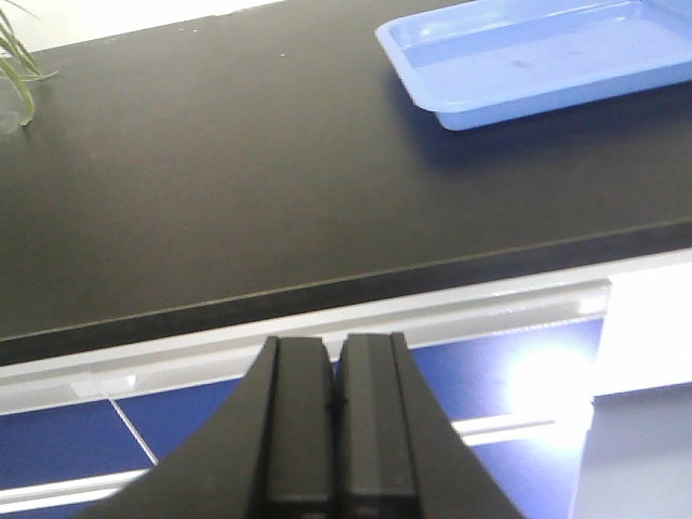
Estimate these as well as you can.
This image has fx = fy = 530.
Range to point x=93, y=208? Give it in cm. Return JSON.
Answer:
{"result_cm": 45.1}
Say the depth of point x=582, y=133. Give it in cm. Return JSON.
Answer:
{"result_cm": 39.8}
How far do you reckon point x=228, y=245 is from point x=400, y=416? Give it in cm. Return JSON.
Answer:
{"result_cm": 29.7}
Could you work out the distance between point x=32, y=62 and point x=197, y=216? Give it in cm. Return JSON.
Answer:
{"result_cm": 59.5}
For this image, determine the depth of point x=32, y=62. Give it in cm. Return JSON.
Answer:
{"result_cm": 81.7}
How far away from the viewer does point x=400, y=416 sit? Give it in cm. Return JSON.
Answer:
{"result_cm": 8.8}
